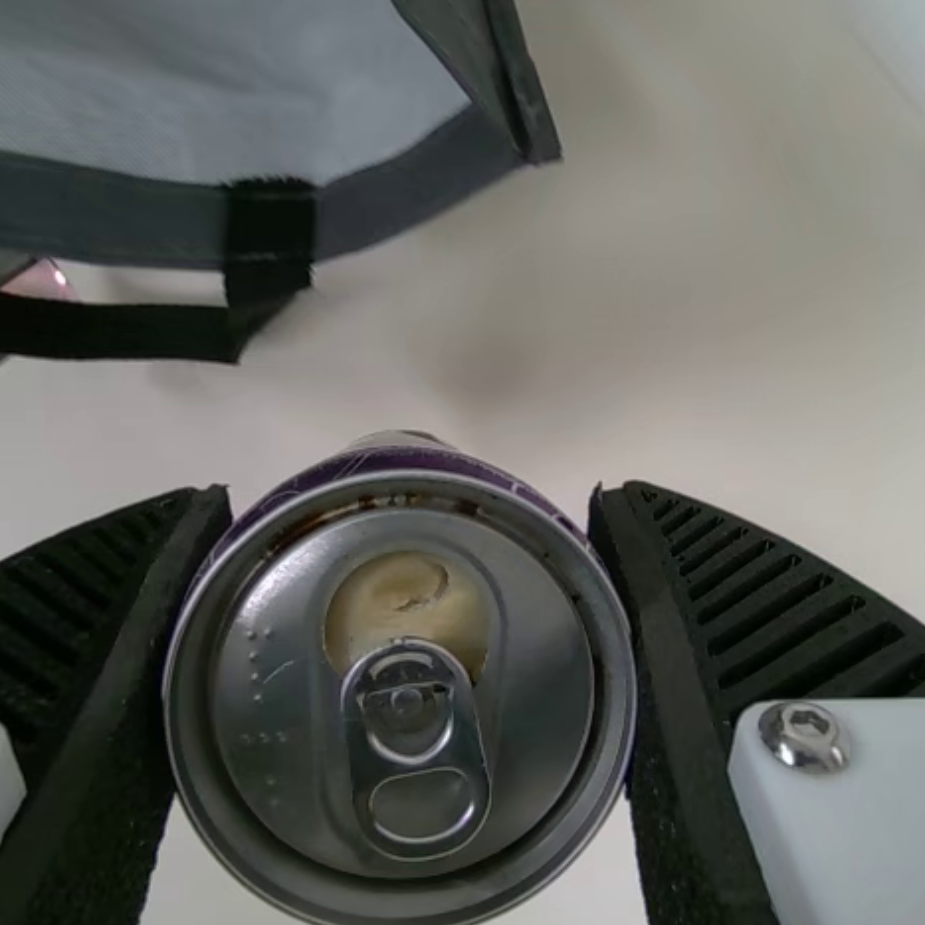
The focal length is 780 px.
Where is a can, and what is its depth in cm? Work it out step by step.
Position in the image: (401, 690)
Endpoints: (190, 589), (612, 800)
Size in pixels = sqrt((612 - 190)^2 + (800 - 589)^2) = 472 px
Actual size ≈ 5.5 cm
Depth = focal length * actual size / size in pixels = 780 * 5.5 / 472 = 9.1 cm
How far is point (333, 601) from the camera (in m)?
0.092
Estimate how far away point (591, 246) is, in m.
0.362
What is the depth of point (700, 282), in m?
0.364
